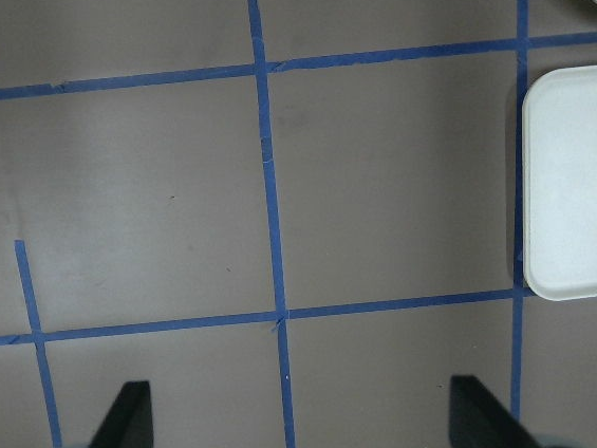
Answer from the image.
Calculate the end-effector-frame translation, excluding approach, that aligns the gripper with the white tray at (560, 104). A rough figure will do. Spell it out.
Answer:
Right by twenty-six centimetres and up by twelve centimetres
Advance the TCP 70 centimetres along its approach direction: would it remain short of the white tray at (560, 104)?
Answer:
No
